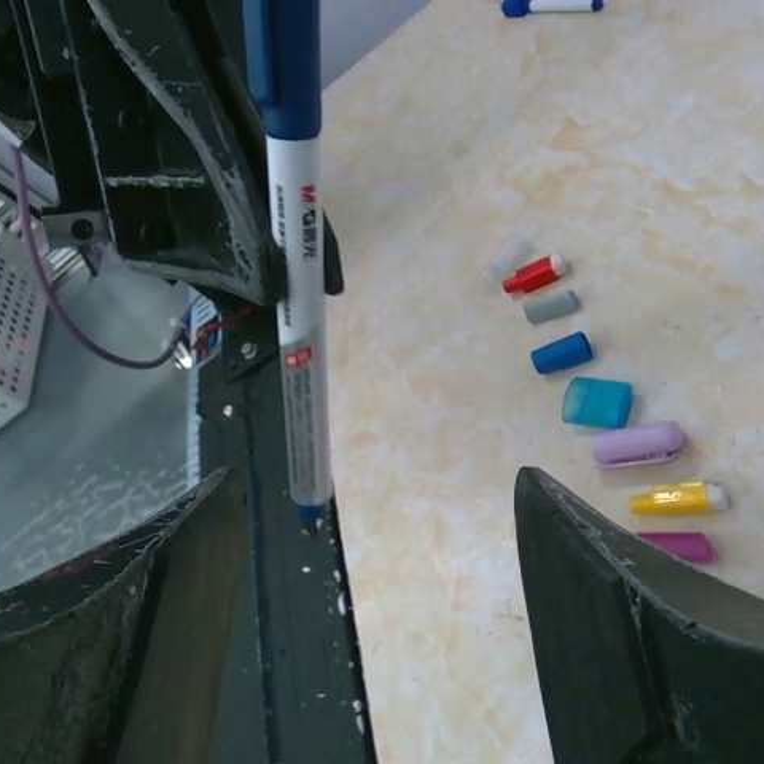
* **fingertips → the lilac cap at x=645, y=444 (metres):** 0.21
